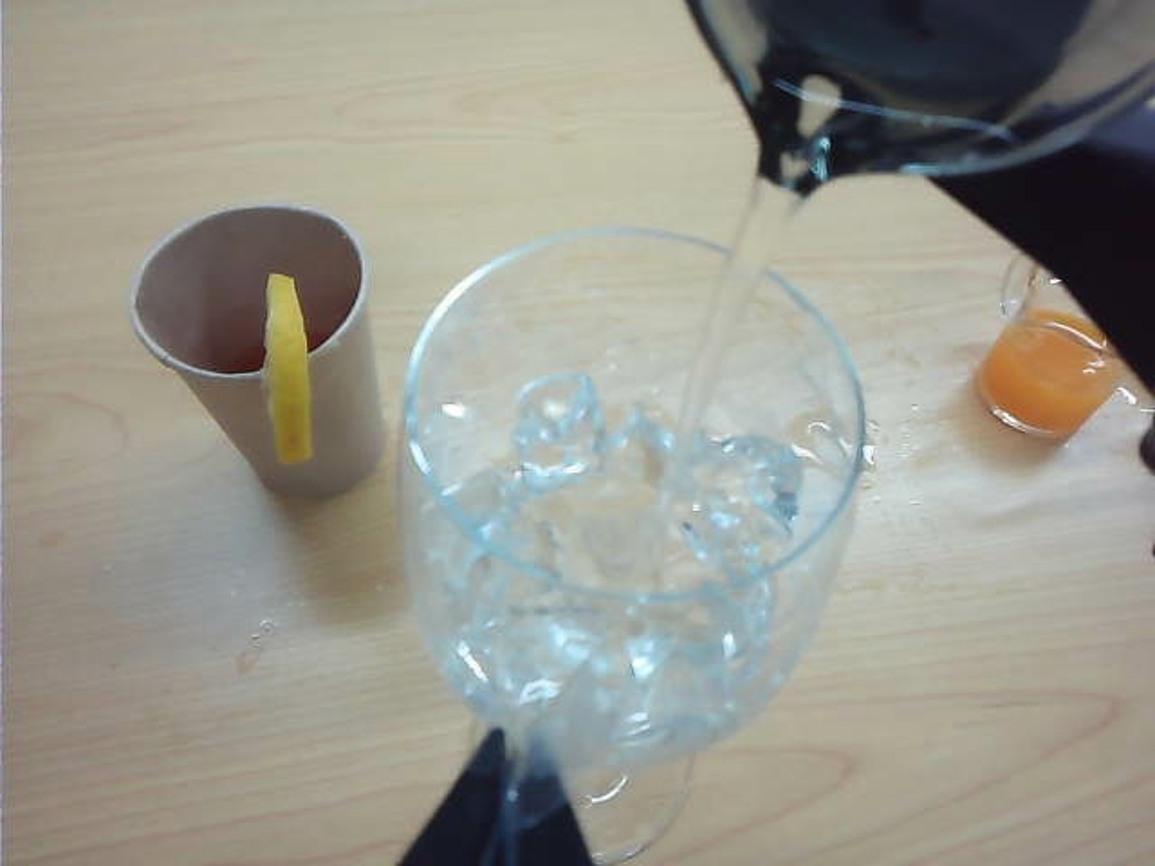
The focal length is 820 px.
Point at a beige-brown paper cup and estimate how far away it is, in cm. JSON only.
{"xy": [199, 293], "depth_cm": 29.1}
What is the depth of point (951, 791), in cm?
27.6
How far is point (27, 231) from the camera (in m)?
0.401
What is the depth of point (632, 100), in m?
0.482
